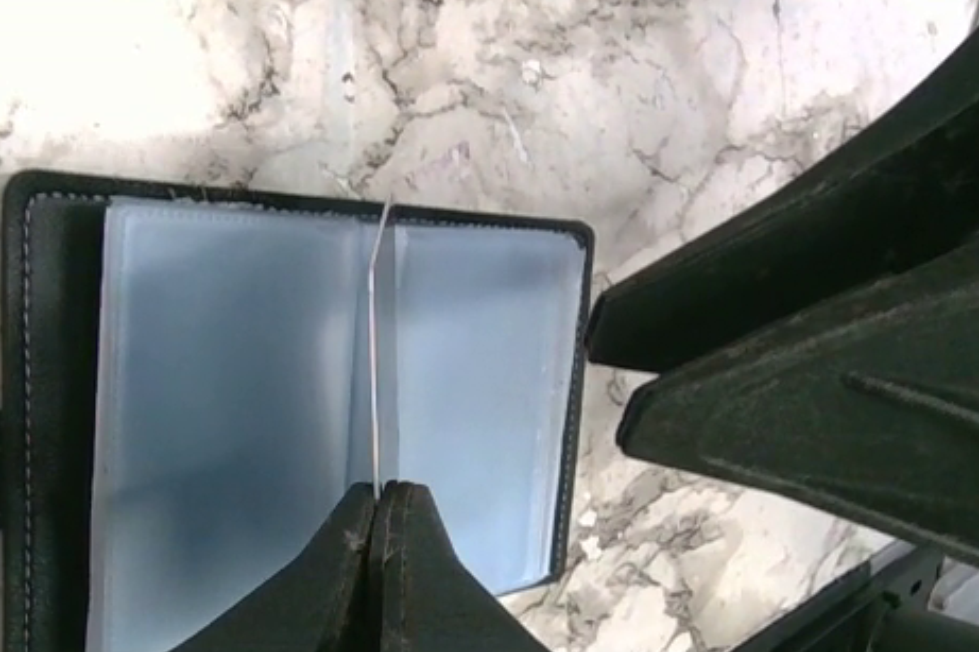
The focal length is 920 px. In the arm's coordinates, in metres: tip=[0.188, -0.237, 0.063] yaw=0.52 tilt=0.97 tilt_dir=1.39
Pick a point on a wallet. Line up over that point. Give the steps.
Wallet: pixel (277, 349)
Spot straight below the gripper: (241, 452)
Gap right in the picture ≈ 0.010 m
Gap up in the picture ≈ 0.019 m
Picture right, in the arm's axes = (cos(yaw), sin(yaw)) = (cos(0.52), sin(0.52)) = (0.868, 0.497)
Picture up, in the arm's axes = (-sin(yaw), cos(yaw)) = (-0.497, 0.868)
Move = gap right · picture right + gap up · picture up = 0.010 · (0.868, 0.497) + 0.019 · (-0.497, 0.868) = (-0.001, 0.021) m
Target = tip + move = (0.188, -0.237) + (-0.001, 0.021) = (0.187, -0.216) m
Length of the move = √((-0.001)² + 0.021²) = 0.021 m
Lined up before moving (within 0.02 m)? 0.021 ≥ 0.02, so no
